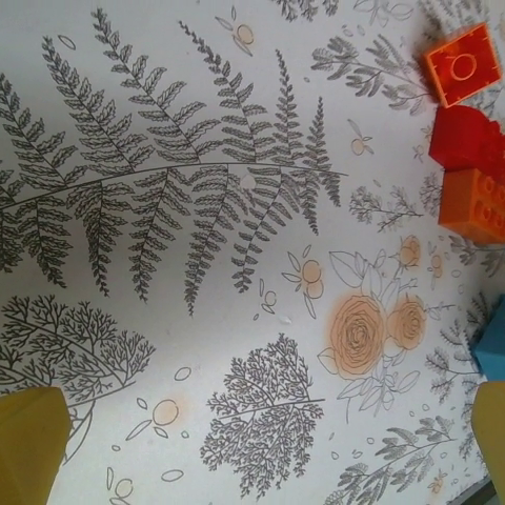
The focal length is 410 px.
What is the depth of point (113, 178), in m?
0.130
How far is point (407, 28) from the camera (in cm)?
22.2
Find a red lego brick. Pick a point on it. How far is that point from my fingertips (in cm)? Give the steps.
Where the fingertips would meet: at (270, 403), depth ≈ 9.4 cm
Red lego brick: at (463, 65), depth ≈ 22.1 cm
Forward = object depth - fingertip depth = 22.1 - 9.4 = 12.7 cm
Right of the fingertips ≈ 10.7 cm
Down from the fingertips ≈ -13.6 cm
Straight-line distance = √(forward² + right² + down²) = √(12.7² + 10.7² + (-13.6)²) = 21.5 cm
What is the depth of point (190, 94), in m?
0.146
